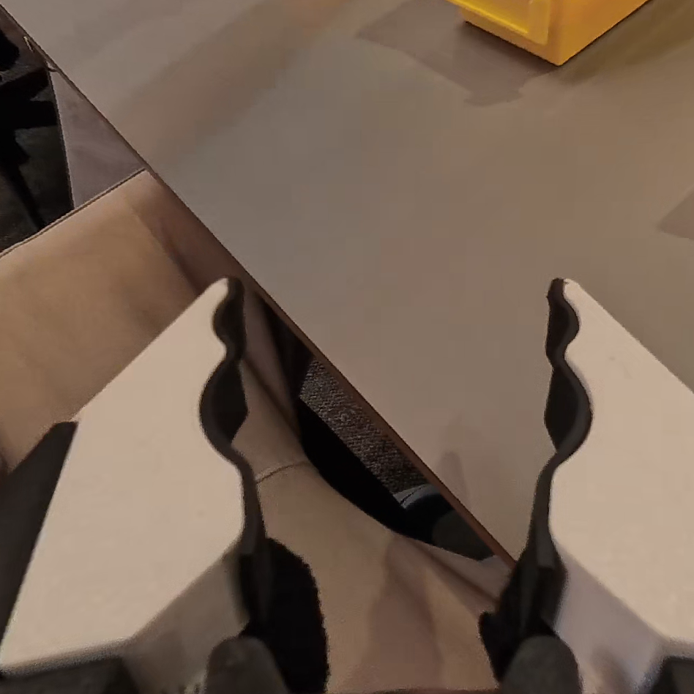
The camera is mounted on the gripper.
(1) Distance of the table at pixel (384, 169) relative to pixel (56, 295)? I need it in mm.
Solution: ~220mm
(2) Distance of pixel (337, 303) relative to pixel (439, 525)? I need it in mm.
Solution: ~184mm
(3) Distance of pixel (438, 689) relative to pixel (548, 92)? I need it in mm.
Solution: ~288mm
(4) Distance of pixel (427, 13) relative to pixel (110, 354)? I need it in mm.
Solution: ~286mm
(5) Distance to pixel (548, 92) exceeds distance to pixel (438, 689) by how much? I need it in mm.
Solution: ~89mm
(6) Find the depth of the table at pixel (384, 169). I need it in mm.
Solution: ~309mm
